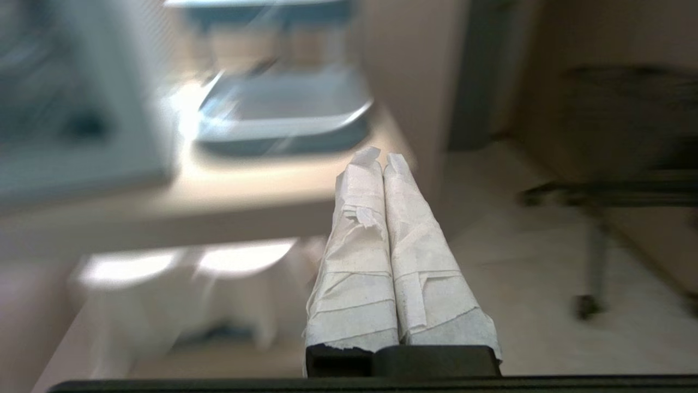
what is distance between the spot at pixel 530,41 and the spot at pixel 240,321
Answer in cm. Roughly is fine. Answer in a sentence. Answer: A straight line from the spot at pixel 530,41 to the spot at pixel 240,321 would be 239 cm long.
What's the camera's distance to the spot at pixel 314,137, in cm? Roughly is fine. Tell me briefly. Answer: The depth of the spot at pixel 314,137 is 64 cm.
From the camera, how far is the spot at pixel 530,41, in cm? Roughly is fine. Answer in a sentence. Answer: The spot at pixel 530,41 has a depth from the camera of 227 cm.
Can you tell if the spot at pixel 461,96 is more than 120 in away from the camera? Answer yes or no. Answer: No
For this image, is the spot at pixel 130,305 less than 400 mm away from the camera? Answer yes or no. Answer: No
